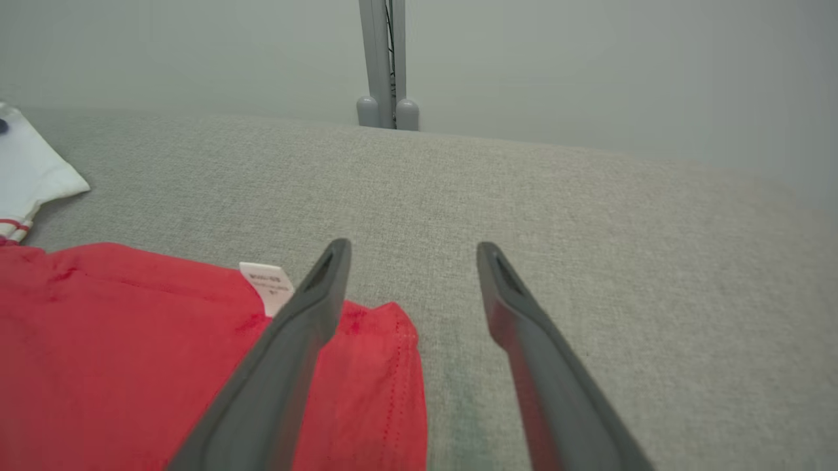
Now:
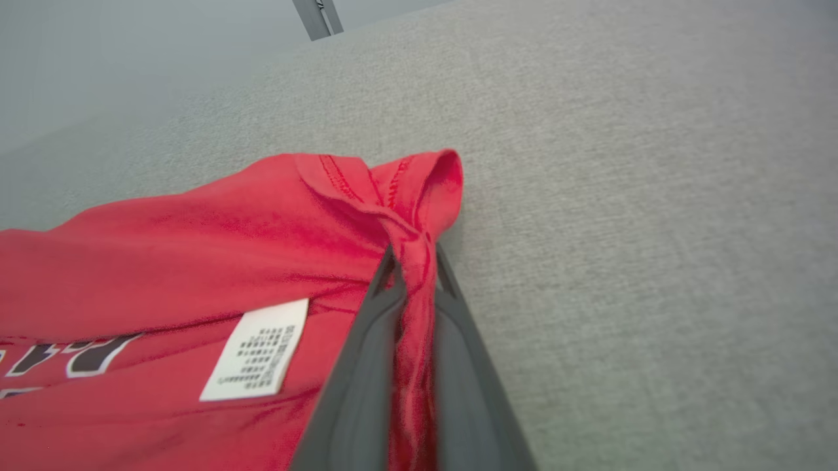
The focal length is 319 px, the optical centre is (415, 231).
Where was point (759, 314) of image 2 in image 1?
out of view
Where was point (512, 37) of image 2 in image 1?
[624, 291]
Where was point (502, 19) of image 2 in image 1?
[611, 242]
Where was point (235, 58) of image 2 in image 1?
[282, 73]
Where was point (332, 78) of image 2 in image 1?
[390, 251]
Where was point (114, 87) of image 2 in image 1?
[142, 54]
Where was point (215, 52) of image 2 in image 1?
[263, 59]
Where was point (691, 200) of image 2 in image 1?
out of view
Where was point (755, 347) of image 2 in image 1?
out of view
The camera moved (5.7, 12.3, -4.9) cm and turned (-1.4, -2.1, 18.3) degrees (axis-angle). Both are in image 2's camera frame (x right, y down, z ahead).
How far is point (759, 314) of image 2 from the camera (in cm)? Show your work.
Same point in image 1: out of view, so can't triangulate
Depth by eye ≈ 9.2 cm
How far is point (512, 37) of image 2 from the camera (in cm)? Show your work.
Same point in image 1: (624, 291)
Lens distortion: small
Without the rotation = (624, 291) rotated by (1.4, 2.1, -18.3) degrees = (648, 212)
Parallax in y = 212 - 37 = 175 px
Pixels from centre = 212 - 231 = -19 px
Depth = (focal length * move down - pixels from centre * move ahead) / parallax = (319 * 12.3 - (-19) * (-4.9)) / 175 = (3923.7 - 93.1) / 175 = 3830.6 / 175 = 21.9 cm
